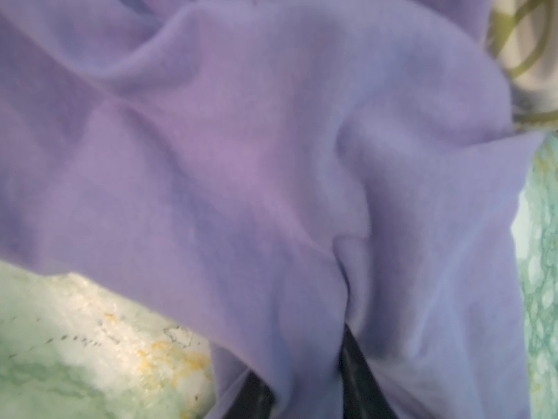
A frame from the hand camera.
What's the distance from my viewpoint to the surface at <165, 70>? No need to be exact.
Estimated at 3 inches.
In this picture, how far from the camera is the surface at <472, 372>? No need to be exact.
Close to 4 inches.
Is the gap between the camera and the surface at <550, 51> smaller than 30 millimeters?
No
